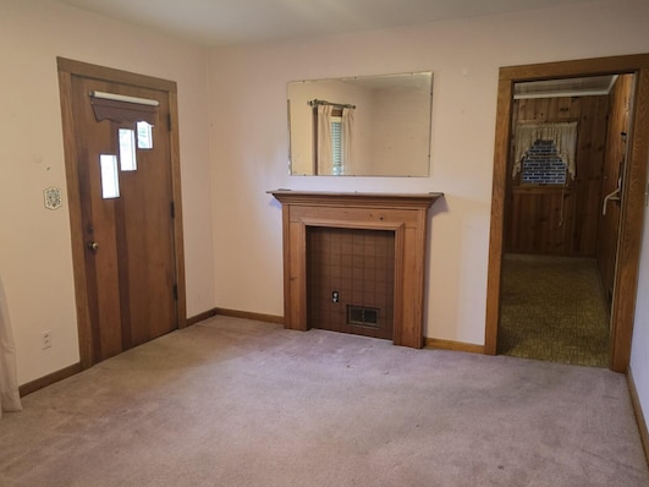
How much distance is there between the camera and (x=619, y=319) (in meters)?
3.22

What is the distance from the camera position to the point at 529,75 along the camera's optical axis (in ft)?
10.6

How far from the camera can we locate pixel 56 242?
311cm

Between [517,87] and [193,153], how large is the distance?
467cm

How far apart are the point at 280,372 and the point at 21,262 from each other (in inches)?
68.0

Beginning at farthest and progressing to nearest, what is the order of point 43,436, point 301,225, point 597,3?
point 301,225
point 597,3
point 43,436

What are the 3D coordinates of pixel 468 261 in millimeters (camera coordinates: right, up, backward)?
(1057, -130, -3588)

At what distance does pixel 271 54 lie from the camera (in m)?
4.02

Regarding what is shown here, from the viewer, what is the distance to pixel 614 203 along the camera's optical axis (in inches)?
197

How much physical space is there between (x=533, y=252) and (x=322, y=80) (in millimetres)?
5095

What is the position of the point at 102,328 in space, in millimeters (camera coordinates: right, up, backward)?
(-1576, -602, -3477)

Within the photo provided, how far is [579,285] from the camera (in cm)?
565

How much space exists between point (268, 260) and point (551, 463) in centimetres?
270

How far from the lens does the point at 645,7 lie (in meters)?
2.92

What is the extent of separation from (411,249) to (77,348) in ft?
8.00

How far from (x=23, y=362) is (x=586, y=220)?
7.12 meters

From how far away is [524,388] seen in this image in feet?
10.0

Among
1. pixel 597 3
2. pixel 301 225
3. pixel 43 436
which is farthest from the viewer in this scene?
pixel 301 225

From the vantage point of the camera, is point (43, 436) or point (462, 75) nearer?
point (43, 436)

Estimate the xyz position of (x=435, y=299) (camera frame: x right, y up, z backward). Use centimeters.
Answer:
(85, -42, -374)

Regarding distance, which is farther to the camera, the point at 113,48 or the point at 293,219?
the point at 293,219

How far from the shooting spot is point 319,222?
396 centimetres
